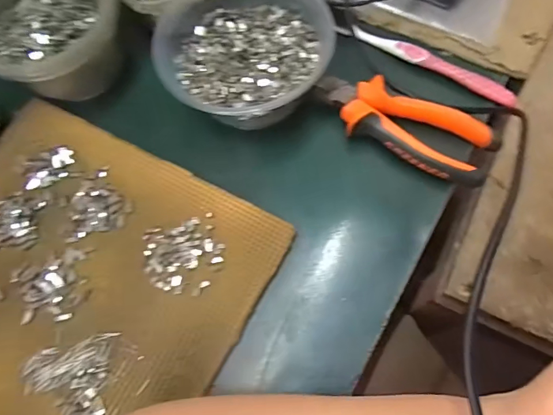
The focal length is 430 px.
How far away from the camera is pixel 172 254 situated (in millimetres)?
324

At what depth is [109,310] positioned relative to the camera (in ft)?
1.039

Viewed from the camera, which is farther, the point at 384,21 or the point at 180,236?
the point at 384,21

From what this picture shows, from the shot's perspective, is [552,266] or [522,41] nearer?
[552,266]

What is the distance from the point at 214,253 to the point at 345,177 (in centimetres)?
12.2

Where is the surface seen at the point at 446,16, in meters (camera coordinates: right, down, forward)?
(0.153, -0.173, 0.379)

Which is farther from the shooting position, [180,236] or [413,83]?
[413,83]

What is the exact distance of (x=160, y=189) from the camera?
0.345 m

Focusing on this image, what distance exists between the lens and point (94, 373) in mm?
303

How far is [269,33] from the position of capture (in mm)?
365

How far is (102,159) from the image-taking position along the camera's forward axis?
0.361 m

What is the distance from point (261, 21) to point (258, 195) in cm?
15.4

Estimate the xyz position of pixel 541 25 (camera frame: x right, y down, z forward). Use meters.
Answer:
(0.237, -0.163, 0.371)

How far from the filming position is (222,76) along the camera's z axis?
0.347 meters

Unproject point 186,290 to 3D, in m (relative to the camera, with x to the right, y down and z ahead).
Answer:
(-0.065, 0.060, 0.312)

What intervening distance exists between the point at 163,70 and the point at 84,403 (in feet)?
0.783

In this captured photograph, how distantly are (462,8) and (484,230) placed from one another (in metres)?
0.201

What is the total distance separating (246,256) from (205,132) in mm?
120

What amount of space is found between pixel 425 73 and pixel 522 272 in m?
0.183

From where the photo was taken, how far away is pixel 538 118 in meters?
0.367

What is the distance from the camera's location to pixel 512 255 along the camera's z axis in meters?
0.330
